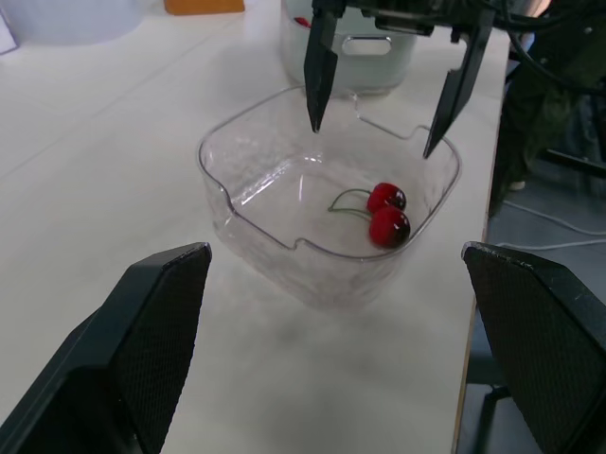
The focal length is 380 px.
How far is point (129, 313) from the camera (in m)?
0.062
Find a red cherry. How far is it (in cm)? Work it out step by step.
Position in the image: (390, 226)
Endpoints: (371, 238), (406, 217)
Size in pixels = sqrt((406 - 371)^2 + (238 - 217)^2) = 41 px
Real size: about 3.0 cm
Distance = focal length * real size / size in pixels = 380 * 3.0 / 41 = 27.8 cm
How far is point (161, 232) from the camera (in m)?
0.283
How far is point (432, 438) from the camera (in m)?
0.207
